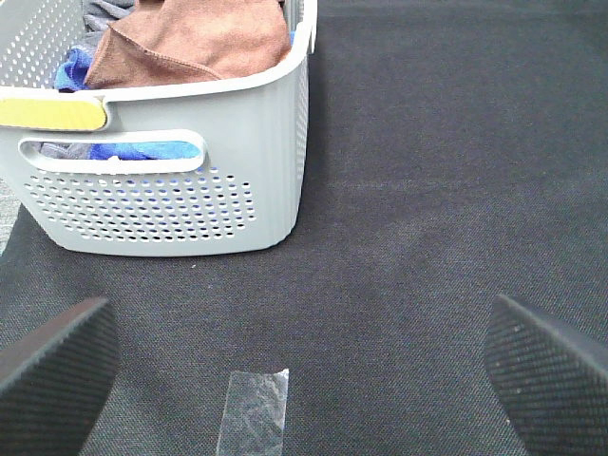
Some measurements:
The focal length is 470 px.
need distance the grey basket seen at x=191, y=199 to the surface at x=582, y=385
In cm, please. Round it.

30 cm

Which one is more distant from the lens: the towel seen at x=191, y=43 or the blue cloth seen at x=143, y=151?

the towel

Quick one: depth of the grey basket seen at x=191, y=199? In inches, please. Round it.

14 in

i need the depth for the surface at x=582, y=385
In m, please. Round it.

0.09 m

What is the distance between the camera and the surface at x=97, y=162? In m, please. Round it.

0.32 m

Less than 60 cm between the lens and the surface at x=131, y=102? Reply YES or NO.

YES

